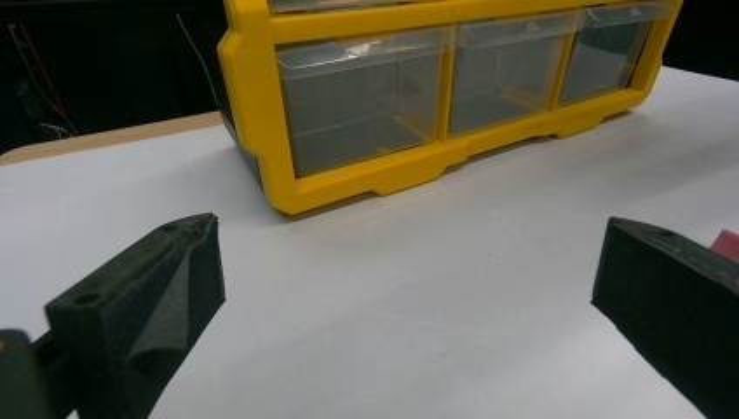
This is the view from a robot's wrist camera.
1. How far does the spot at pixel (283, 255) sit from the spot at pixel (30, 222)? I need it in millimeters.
Approximately 182 mm
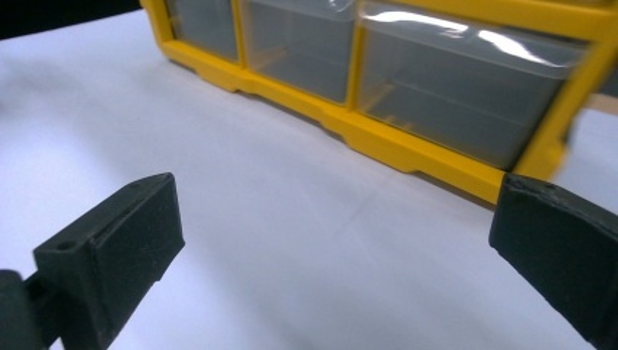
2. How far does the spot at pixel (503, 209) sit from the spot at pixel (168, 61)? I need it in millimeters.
Approximately 384 mm
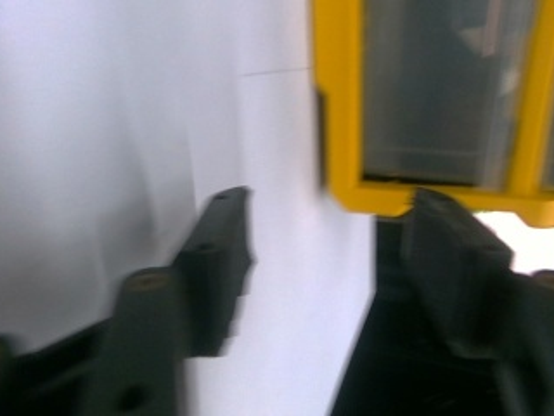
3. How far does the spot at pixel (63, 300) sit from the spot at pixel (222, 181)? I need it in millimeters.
Approximately 67 mm
